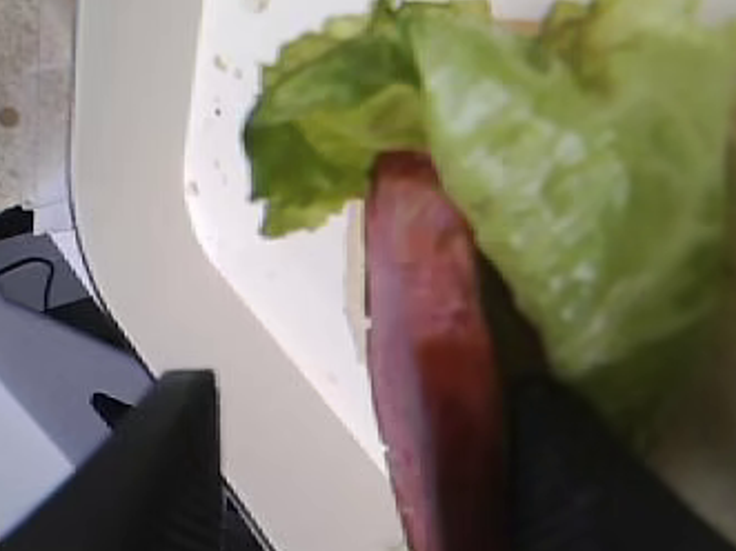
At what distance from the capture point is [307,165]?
121 millimetres

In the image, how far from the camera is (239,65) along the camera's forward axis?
0.219 metres

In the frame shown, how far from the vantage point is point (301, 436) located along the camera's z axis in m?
0.226

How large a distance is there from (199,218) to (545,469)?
165mm

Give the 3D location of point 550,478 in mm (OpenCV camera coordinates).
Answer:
(16, 18, 99)

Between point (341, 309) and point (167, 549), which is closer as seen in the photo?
point (167, 549)

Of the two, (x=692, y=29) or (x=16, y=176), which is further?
(x=16, y=176)

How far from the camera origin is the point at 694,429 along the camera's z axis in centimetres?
13.2

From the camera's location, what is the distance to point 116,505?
0.296 feet

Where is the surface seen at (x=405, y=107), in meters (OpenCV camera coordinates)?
(0.004, -0.018, 0.114)

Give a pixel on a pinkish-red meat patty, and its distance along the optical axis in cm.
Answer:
[432,416], 11.6 cm

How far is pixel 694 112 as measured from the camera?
104mm

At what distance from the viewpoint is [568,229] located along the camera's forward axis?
102 mm

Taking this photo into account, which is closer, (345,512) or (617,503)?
(617,503)

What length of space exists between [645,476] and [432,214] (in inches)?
1.45

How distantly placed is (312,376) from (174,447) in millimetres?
132

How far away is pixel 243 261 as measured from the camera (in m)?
0.241
